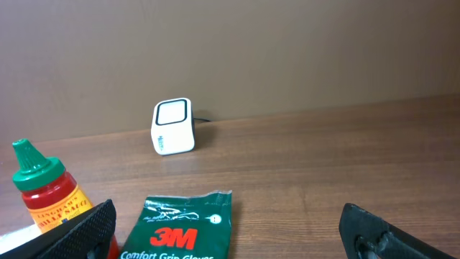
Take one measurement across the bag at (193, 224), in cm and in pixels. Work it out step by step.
Real size ≈ 13.3 cm
Edges: (136, 224), (231, 224)
Size in the image = 231 − 136 = 95 px
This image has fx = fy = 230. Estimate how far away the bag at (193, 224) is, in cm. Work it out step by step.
Depth = focal length × real size / size in the image = 230 × 13.3 / 95 = 32.2 cm
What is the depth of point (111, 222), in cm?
9.2
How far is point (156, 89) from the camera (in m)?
0.61
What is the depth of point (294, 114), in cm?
59.2
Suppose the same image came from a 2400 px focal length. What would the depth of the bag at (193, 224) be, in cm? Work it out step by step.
Depth = focal length × real size / size in the image = 2400 × 13.3 / 95 = 336.0 cm
